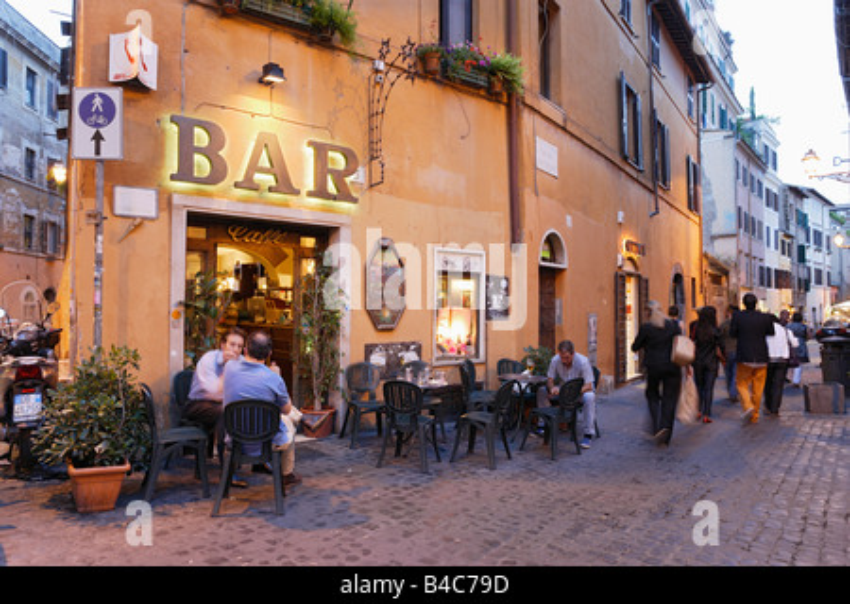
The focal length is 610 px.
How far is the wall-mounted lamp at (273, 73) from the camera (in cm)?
684.8
